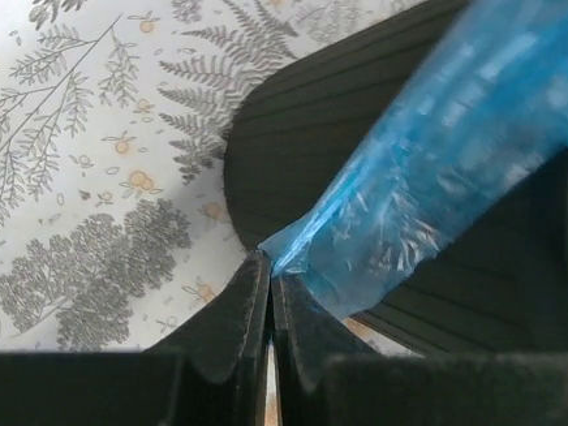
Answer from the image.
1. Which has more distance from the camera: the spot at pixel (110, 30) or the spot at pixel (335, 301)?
The spot at pixel (110, 30) is the more distant one.
